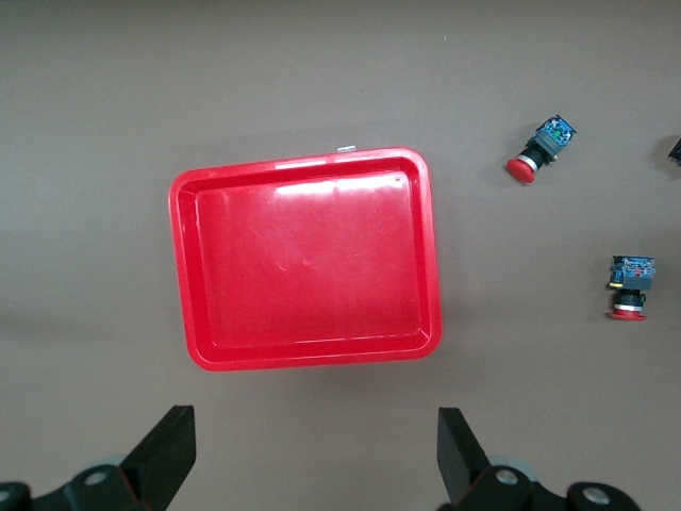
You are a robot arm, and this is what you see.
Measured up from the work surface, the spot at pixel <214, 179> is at 25 millimeters.
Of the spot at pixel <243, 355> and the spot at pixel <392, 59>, the spot at pixel <392, 59> is lower.
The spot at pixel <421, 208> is 26 millimeters above the work surface.
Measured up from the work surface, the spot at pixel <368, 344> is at 16 millimeters.
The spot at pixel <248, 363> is 32 millimeters above the work surface.
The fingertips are 389 millimeters off the work surface.
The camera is 543 millimeters above the work surface.
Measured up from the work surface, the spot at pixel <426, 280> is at 31 millimeters.
